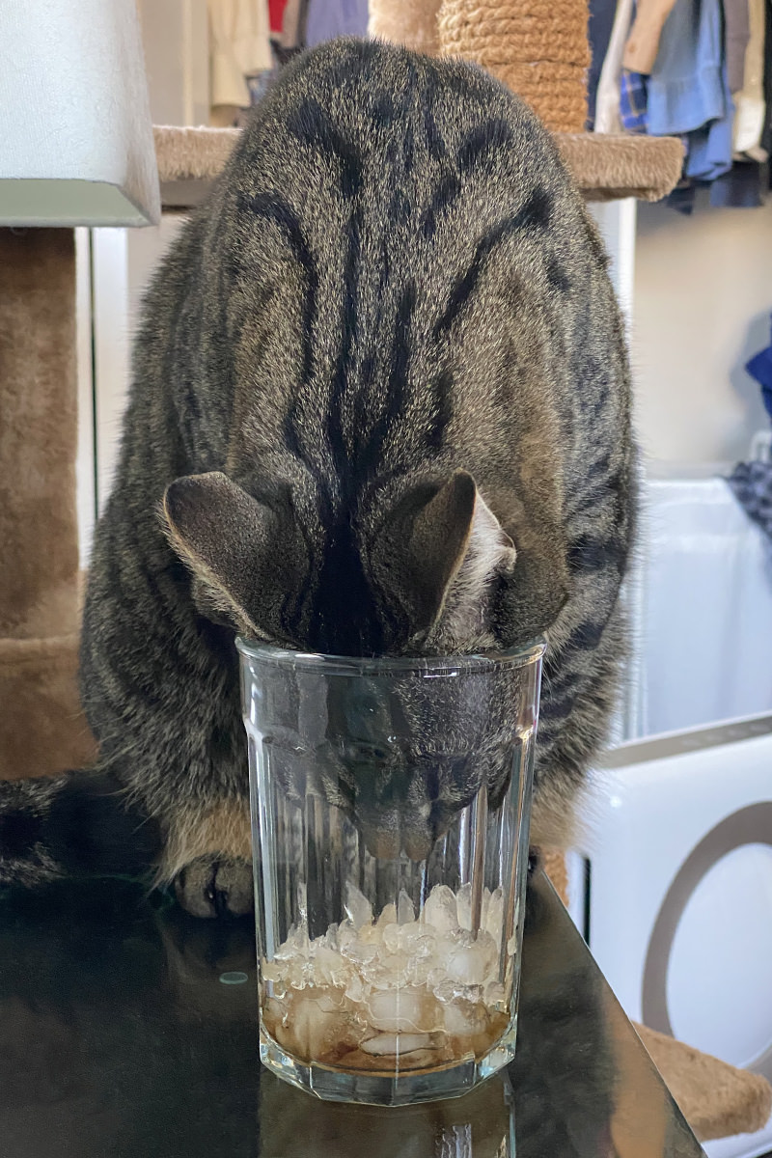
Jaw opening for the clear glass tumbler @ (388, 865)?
About 84 millimetres.

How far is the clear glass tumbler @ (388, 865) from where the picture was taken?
About 498 millimetres.

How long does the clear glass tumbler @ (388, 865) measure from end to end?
Roughly 138 millimetres at its longest.

